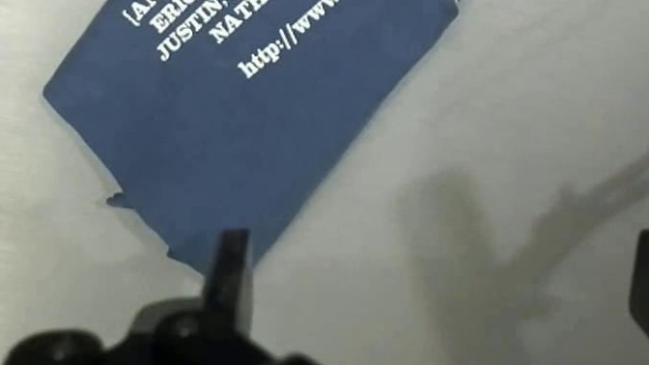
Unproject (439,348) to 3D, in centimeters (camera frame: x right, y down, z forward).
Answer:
(9.1, 13.2, 57.1)

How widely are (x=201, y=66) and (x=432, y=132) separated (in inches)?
6.81

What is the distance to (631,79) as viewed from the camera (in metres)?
0.515

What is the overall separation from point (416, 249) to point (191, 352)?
0.442m

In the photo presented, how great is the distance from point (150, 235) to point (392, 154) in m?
0.187

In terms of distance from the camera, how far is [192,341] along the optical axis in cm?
11.1

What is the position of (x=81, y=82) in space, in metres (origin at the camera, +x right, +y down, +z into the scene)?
(-0.164, -0.067, 0.471)

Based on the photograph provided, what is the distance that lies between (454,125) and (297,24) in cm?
14.3

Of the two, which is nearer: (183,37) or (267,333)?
(183,37)

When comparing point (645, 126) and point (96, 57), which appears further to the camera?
point (645, 126)

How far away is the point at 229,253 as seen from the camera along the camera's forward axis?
0.144 meters

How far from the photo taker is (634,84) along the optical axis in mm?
516

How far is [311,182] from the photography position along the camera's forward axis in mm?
505

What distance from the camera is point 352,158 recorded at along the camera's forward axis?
512 mm

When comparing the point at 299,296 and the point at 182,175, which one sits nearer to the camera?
the point at 182,175

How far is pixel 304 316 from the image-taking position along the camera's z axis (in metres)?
0.551

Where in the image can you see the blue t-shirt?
(232, 131)

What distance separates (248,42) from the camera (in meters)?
0.441
